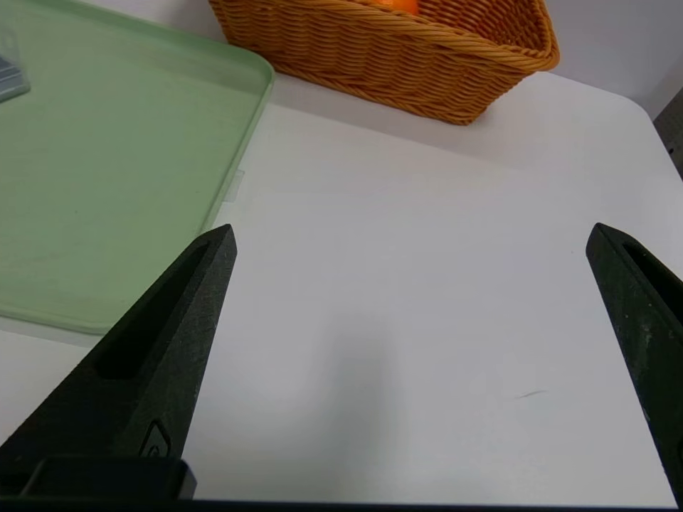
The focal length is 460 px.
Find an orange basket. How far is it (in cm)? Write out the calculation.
Location: (431, 62)
Endpoints: (271, 62), (556, 62)
Size in the image = 556 - 271 = 285 px
Physical size ~ 22.8 cm
Distance = focal length * physical size / size in the image = 460 * 22.8 / 285 = 36.8 cm
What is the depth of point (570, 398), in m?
0.267
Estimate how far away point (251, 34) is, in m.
0.365
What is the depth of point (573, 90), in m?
0.521
